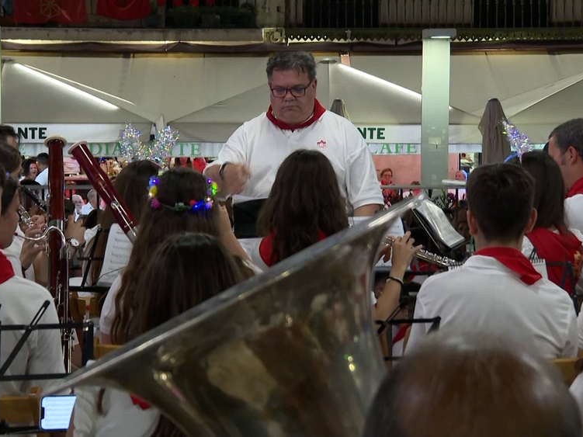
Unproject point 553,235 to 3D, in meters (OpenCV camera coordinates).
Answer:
(1.19, 0.08, 4.63)

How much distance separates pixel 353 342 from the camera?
1.84 metres

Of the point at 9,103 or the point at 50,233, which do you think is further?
the point at 9,103

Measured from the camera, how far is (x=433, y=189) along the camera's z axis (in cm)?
1058

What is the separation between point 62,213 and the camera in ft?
15.0

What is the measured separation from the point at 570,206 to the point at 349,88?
6925mm

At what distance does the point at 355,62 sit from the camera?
1734 centimetres

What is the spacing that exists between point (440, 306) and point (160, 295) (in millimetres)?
1248

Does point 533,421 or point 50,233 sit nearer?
point 533,421

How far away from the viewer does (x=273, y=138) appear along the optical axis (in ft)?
19.0

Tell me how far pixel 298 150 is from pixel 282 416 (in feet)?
9.67

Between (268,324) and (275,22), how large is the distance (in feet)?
58.0

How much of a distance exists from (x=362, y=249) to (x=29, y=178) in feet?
31.5

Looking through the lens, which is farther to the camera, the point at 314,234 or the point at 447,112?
the point at 447,112

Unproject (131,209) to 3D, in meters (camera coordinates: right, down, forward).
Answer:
(-0.85, -0.05, 5.34)

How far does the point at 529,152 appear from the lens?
4806mm

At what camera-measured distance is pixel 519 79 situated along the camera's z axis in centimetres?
1694

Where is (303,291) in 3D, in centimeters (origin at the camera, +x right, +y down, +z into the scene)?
(2, 13, 175)

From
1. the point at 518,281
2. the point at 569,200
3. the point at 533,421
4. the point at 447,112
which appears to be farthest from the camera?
the point at 447,112

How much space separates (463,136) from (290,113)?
6.47 metres

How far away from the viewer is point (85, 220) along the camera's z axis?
7.59m

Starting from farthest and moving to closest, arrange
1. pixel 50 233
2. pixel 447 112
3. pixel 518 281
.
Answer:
1. pixel 447 112
2. pixel 50 233
3. pixel 518 281

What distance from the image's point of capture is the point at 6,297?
328 centimetres
